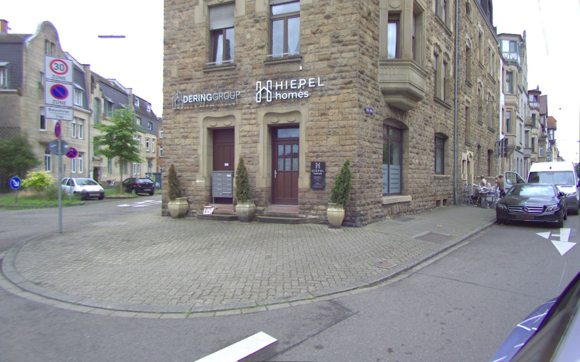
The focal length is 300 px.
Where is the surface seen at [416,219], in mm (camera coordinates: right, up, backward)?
(4489, -1396, -10355)

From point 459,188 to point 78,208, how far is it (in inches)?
774

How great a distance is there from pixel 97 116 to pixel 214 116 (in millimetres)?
33593

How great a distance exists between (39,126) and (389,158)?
3420cm

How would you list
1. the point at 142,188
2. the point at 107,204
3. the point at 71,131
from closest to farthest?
the point at 107,204
the point at 142,188
the point at 71,131

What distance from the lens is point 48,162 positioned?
29.2 m

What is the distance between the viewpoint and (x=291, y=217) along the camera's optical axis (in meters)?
9.21

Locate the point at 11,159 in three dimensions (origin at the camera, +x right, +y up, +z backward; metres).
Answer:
(-22.37, 1.39, -24.46)

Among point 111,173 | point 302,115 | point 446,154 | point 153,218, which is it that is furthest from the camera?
point 111,173

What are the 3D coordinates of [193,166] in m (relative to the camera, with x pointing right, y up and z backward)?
(-3.25, 0.35, -10.51)

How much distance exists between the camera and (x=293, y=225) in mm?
8605

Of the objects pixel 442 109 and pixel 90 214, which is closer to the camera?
pixel 90 214

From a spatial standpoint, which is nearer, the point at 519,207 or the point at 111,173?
the point at 519,207

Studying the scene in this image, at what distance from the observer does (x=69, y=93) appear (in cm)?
783

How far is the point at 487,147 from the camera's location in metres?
20.5

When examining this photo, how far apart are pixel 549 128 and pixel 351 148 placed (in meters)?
77.9

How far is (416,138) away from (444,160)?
4500 mm

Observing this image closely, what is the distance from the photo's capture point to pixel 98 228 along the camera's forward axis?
8412mm

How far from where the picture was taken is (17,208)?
562 inches

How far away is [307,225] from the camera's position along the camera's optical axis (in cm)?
871

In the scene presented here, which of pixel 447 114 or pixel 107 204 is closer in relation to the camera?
pixel 447 114

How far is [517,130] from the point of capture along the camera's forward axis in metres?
28.6

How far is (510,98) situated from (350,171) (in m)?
27.4
